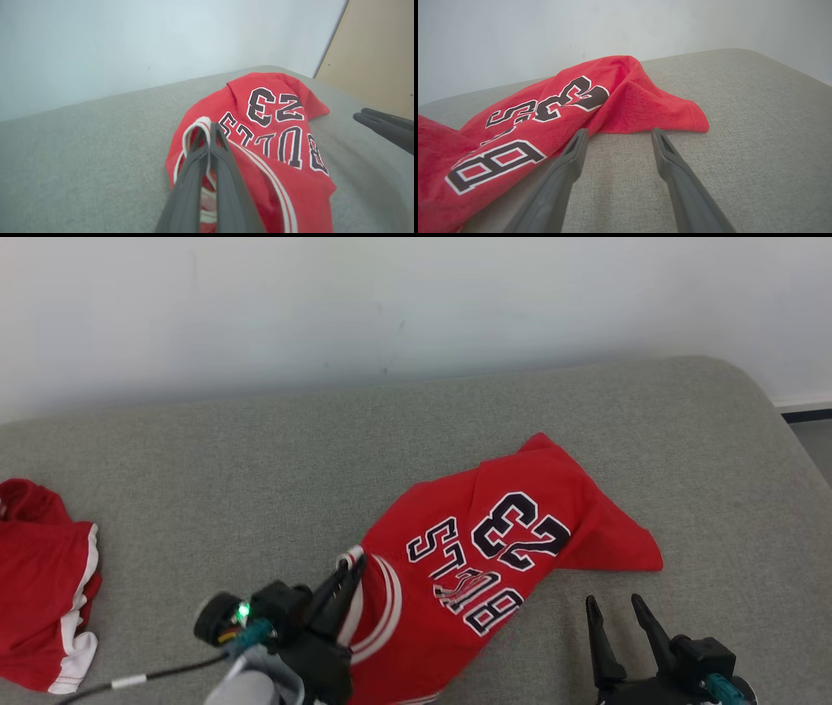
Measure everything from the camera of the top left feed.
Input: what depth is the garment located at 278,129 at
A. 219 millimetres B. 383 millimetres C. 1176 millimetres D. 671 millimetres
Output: A.
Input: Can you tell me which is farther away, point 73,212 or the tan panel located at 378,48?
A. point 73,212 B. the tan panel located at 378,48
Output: B.
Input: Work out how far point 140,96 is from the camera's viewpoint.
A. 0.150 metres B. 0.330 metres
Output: B.
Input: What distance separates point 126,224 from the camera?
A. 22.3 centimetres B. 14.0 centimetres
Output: B.
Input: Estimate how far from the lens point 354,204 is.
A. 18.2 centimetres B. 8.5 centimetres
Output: A.
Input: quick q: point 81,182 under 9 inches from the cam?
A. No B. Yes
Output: B.
